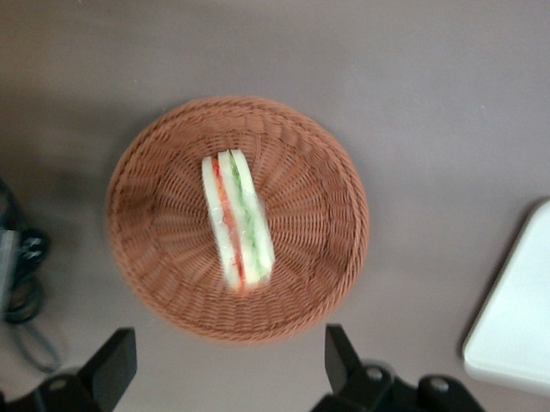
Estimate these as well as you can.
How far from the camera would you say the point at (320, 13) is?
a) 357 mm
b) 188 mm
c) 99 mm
a)
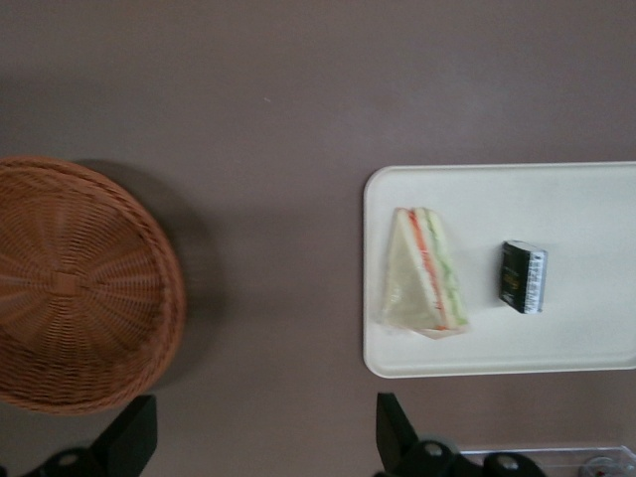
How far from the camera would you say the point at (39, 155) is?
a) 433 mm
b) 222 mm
a)
